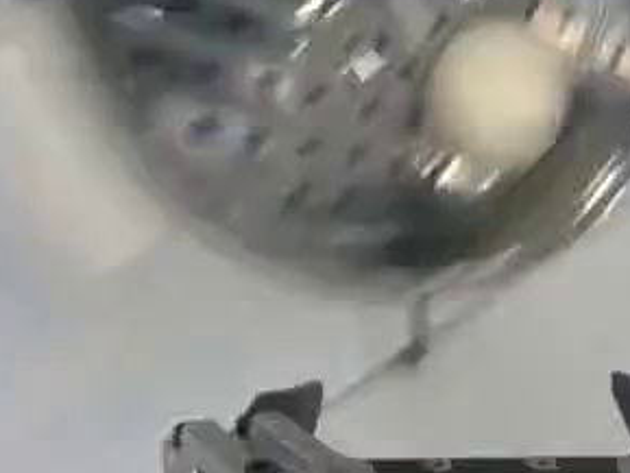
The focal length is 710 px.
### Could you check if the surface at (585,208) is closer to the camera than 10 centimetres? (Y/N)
N.

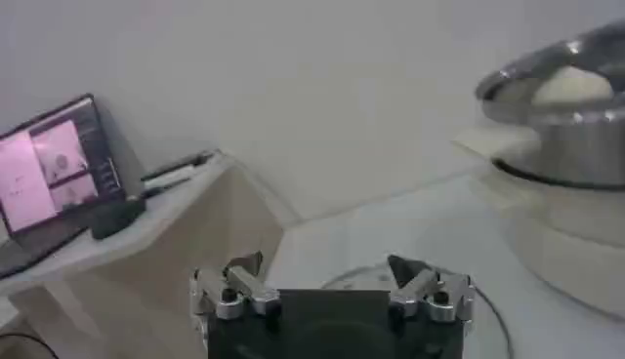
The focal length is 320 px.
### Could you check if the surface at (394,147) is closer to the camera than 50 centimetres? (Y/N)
N.

